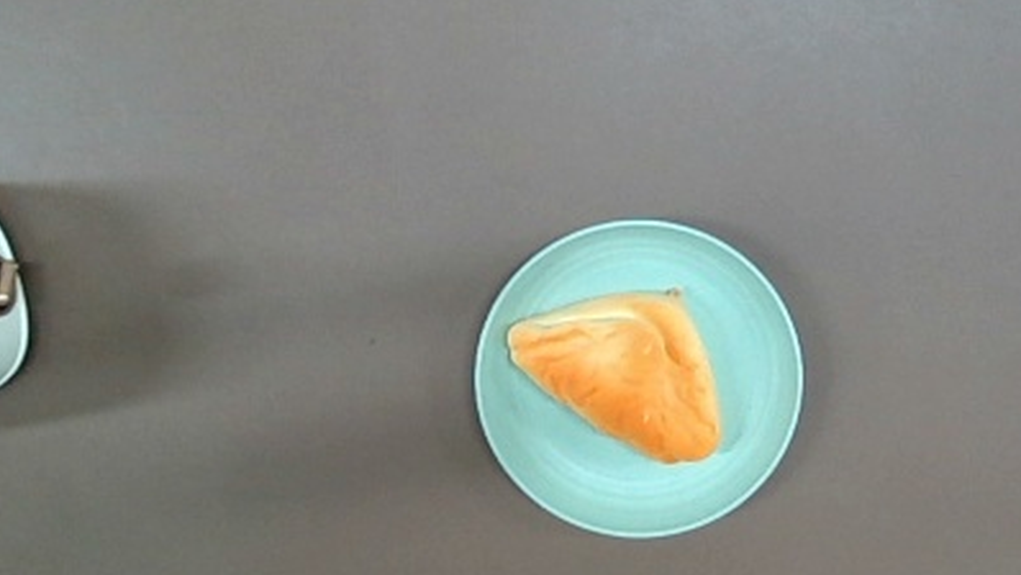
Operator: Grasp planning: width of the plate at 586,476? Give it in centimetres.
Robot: 20.0
